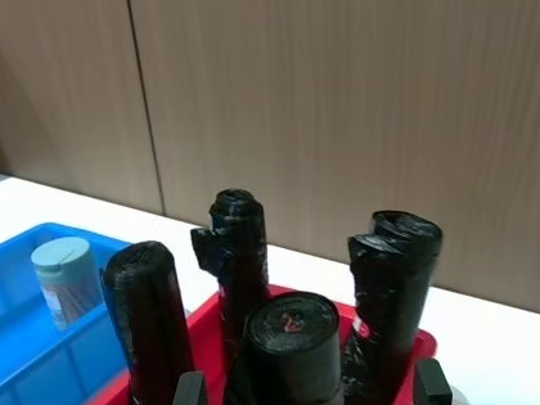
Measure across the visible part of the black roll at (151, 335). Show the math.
Physical span ≈ 3.7 cm
Endpoints: (121, 341), (187, 329)
Apparent span = √((187 - 121)² + (341 - 329)²) = 67 px
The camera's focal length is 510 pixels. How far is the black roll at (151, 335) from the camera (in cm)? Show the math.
Distance from the camera = focal length × physical span / apparent span = 510 × 3.7 / 67 = 28.2 cm
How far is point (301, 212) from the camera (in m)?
0.580
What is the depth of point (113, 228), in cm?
66.7
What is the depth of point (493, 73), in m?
0.421
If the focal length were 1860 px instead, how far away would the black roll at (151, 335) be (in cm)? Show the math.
Distance from the camera = focal length × physical span / apparent span = 1860 × 3.7 / 67 = 102.7 cm
